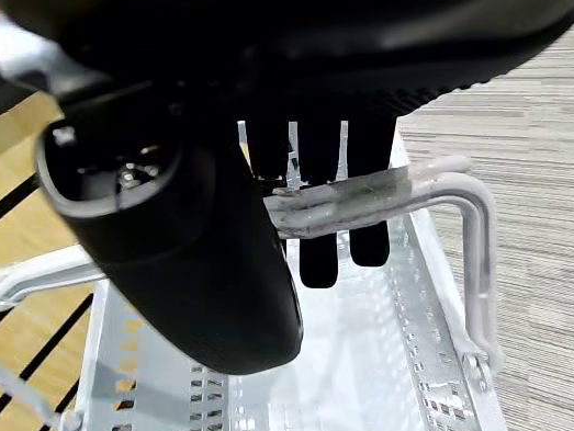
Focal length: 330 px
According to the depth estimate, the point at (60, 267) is 0.12 m from the camera.
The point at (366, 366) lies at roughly 0.38 m from the camera.
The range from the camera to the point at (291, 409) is 0.38 m.
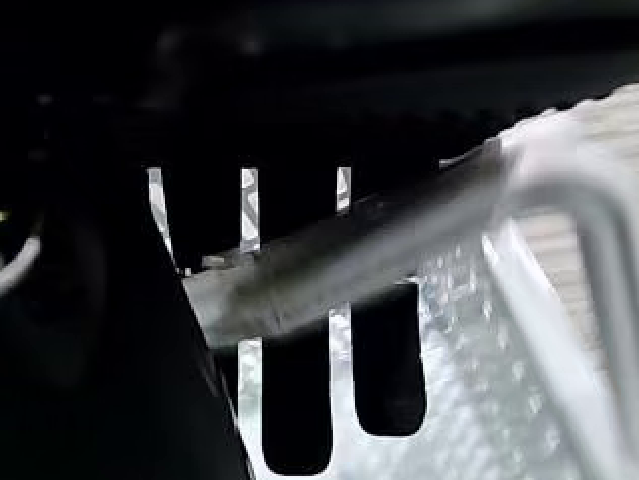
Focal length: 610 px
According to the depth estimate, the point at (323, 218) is 0.09 m from the camera.
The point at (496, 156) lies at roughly 0.10 m from the camera.
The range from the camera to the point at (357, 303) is 0.10 m.
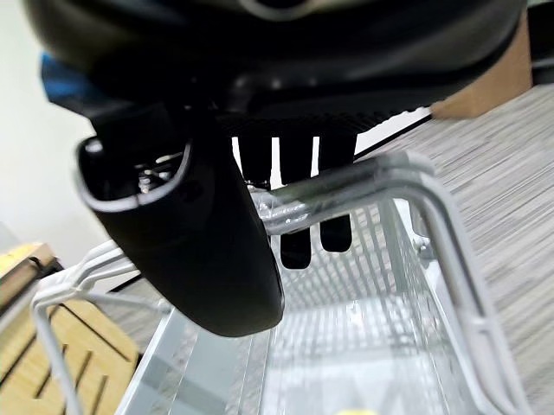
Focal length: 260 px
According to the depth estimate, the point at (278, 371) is 0.40 m from the camera.
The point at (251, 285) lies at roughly 0.07 m from the camera.
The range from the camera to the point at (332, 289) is 0.43 m.
